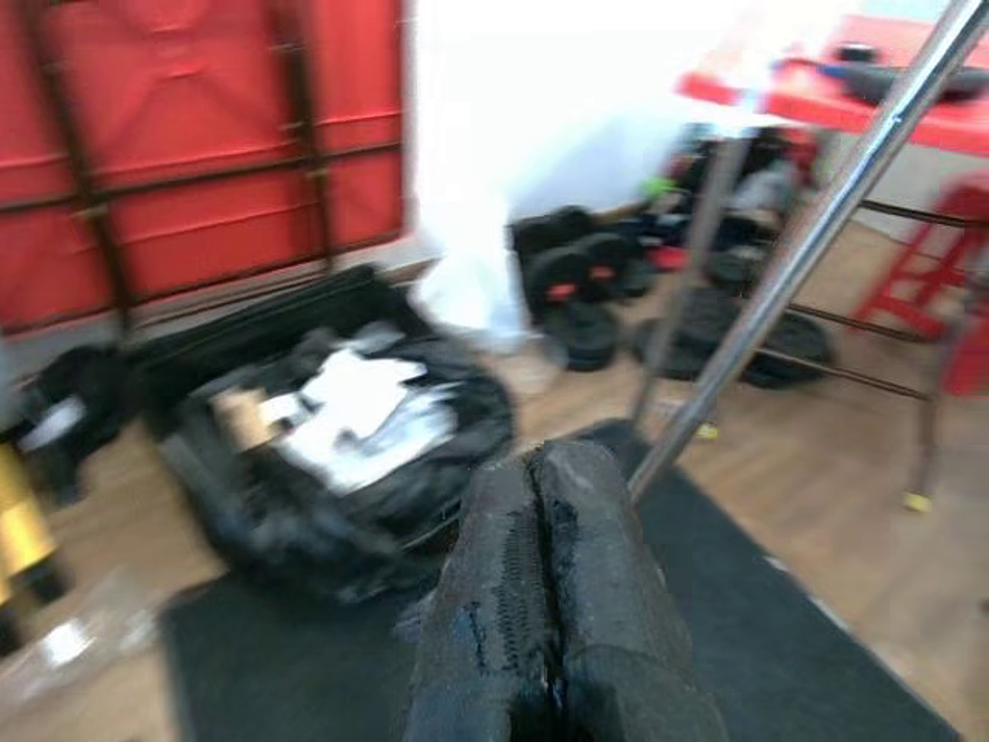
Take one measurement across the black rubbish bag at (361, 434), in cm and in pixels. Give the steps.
Actual span ≈ 49.3 cm
Endpoints: (189, 497), (500, 384)
Apparent span = √((500 − 189)² + (497 − 384)²) = 331 px
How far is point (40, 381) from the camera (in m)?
1.097
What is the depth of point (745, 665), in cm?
94.4
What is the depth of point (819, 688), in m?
0.930
